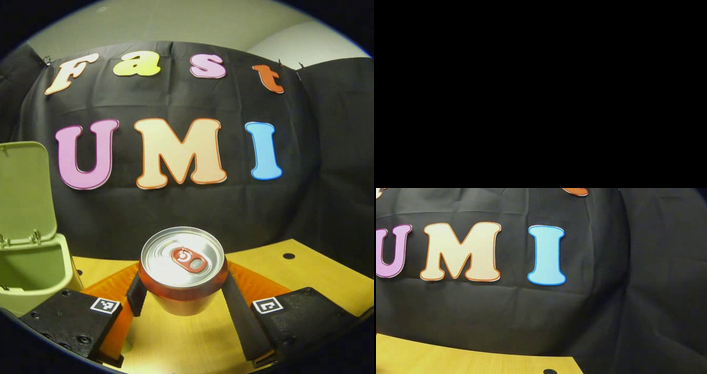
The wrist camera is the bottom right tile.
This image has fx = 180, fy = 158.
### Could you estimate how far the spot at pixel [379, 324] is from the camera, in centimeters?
Maybe 56.7 centimeters.

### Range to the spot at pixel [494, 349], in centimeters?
Estimated at 67.4 centimeters.

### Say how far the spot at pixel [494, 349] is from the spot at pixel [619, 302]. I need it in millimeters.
Best guess: 640 millimeters.

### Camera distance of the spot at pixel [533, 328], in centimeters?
It's 70.5 centimeters away.

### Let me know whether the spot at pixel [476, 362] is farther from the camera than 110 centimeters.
No

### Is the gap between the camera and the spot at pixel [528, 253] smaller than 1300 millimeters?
Yes

